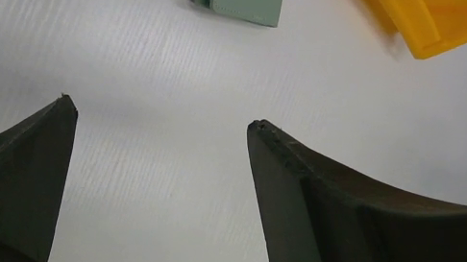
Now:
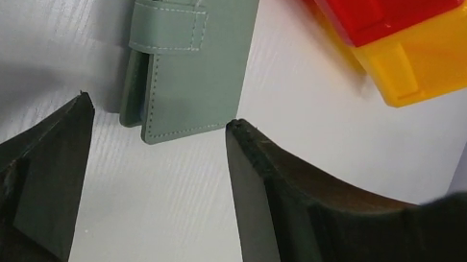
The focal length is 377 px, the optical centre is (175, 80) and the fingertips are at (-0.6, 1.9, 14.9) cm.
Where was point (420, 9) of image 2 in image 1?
out of view
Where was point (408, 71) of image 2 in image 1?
[428, 17]
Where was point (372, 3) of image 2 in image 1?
out of view
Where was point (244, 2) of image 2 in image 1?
out of view
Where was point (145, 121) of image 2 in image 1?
out of view
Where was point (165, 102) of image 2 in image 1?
out of view
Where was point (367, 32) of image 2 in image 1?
out of view
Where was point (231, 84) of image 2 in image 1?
out of view
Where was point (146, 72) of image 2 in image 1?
out of view
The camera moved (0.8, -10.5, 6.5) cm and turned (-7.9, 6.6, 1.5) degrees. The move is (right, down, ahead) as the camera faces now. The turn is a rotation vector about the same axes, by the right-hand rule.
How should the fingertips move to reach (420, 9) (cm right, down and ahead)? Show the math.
In image 1: out of view, so can't triangulate
Depth by eye ≈ 22.7 cm
Right of the camera ≈ 14.9 cm
Down from the camera ≈ -4.4 cm
From the fingertips = (right, down, depth) − fingertips = (14.9, -4.4, 22.7) − (-0.6, 1.9, 14.9) = (15.5, -6.3, 7.8) cm
Would closing now pinch that exact spot? no
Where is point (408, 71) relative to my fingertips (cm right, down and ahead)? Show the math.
In image 1: (428, 17)
Lens distortion: small
Without the rotation = (428, 17) rotated by (7.9, -6.6, -1.5) degrees = (374, -38)
Shift in y = -38 − 71 = -109 px
Pixels from centre = -38 − 80 = -118 px
Depth = (focal length × move down − pixels from centre × move ahead) / shift = (377 × (-10.5) − (-118) × 6.5) / (-109) = (-3958.5 − (-767)) / (-109) = -3191.5 / (-109) = 29.3 cm
Right of the camera ≈ 18.3 cm
Down from the camera ≈ -0.7 cm
From the fingertips = (right, down, depth) − fingertips = (18.3, -0.7, 29.3) − (-0.6, 1.9, 14.9) = (18.9, -2.6, 14.4) cm
Would closing now pinch that exact spot? no
